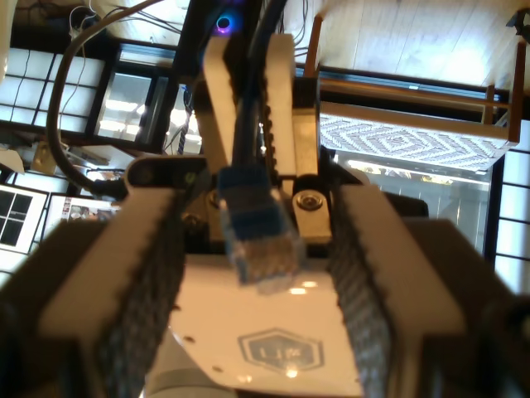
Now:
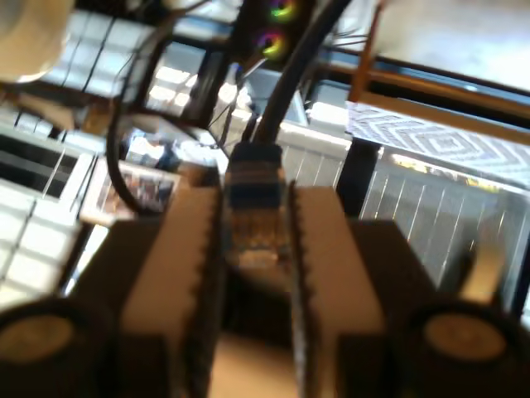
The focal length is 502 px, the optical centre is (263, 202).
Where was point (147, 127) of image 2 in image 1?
[100, 157]
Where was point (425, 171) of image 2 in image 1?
[380, 173]
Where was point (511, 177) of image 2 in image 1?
[461, 167]
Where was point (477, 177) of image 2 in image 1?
[430, 174]
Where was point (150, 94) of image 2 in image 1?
[100, 123]
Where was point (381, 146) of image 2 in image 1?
[335, 152]
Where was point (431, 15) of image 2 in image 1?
[367, 21]
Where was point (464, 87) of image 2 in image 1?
[407, 87]
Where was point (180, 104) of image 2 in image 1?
[132, 133]
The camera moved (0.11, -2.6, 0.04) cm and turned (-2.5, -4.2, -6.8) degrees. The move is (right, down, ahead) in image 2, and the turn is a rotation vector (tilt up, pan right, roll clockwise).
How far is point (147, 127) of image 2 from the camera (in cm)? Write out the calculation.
In image 1: (100, 157)
Lens distortion: small
Corrected for the turn = (100, 157) rotated by (2.5, 4.2, 6.8) degrees = (147, 119)
Disparity in y = 119 − 127 = -8 px, too small to triangulate
Depth by eye ≈ 193.0 cm
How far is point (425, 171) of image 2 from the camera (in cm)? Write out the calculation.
In image 1: (380, 173)
Lens distortion: small
Corrected for the turn = (380, 173) rotated by (2.5, 4.2, 6.8) degrees = (424, 167)
Disparity in y = 167 − 171 = -4 px, too small to triangulate
Depth by eye ≈ 251.2 cm
